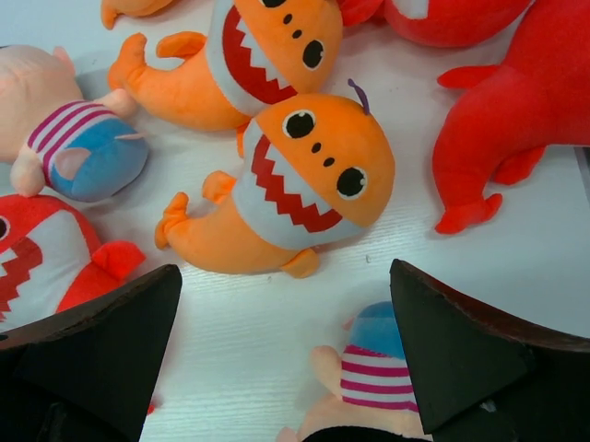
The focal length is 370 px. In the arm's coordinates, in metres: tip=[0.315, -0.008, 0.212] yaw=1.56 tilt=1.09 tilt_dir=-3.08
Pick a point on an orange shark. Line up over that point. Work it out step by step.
Orange shark: at (314, 184)
Spot straight below the gripper: (323, 287)
Error right in the image ≈ 0.003 m
Error up in the image ≈ 0.066 m
Image right, in the arm's axes = (cos(yaw), sin(yaw)) = (cos(1.56), sin(1.56)) = (0.011, 1.000)
Image up, in the arm's axes = (-sin(yaw), cos(yaw)) = (-1.000, 0.011)
Move = error right × image right + error up × image up = 0.003 × (0.011, 1.000) + 0.066 × (-1.000, 0.011) = (-0.066, 0.004) m
Goal = tip + move = (0.315, -0.008) + (-0.066, 0.004) = (0.249, -0.004) m
Length of the move = √((-0.066)² + 0.004²) = 0.066 m
Already lined up (within 0.02 m)? 0.066 ≥ 0.02, so no
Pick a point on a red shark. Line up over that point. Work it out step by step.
Red shark: at (523, 105)
Spot straight below the gripper: (323, 287)
Error right in the image ≈ 0.155 m
Error up in the image ≈ 0.125 m
Image right, in the arm's axes = (cos(yaw), sin(yaw)) = (cos(1.56), sin(1.56)) = (0.011, 1.000)
Image up, in the arm's axes = (-sin(yaw), cos(yaw)) = (-1.000, 0.011)
Move = error right × image right + error up × image up = 0.155 × (0.011, 1.000) + 0.125 × (-1.000, 0.011) = (-0.123, 0.156) m
Goal = tip + move = (0.315, -0.008) + (-0.123, 0.156) = (0.192, 0.148) m
Length of the move = √((-0.123)² + 0.156²) = 0.199 m
Already lined up (within 0.02 m)? 0.199 ≥ 0.02, so no
